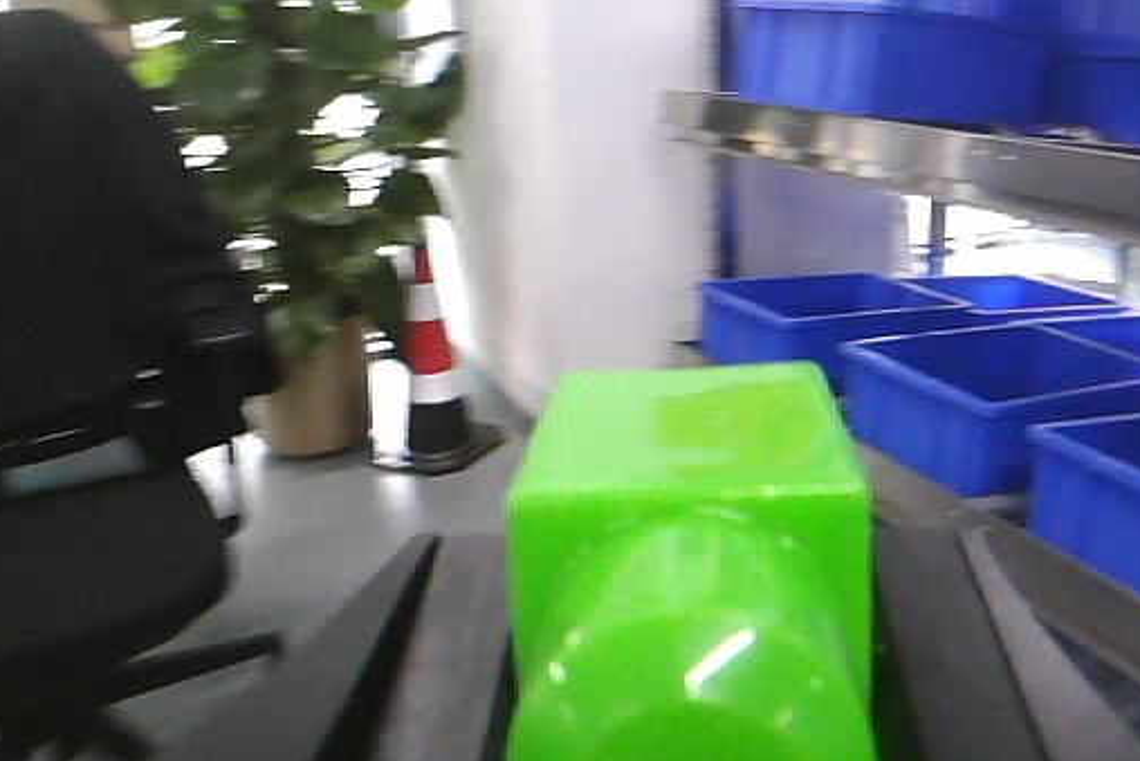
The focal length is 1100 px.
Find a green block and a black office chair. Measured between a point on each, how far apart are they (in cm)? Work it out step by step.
Green block: pixel (690, 697), depth ≈ 7.5 cm
Black office chair: pixel (86, 384), depth ≈ 167.2 cm
Offset in the image plane ≈ 88.8 cm
Depth offset = 167.2 - 7.5 = 159.7 cm
Distance = sqrt(offset in the image plane^2 + depth offset^2) = sqrt(88.8^2 + 159.7^2) = 182.7 cm
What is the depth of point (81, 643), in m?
1.511
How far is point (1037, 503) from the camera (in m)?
1.452
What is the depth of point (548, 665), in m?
0.079
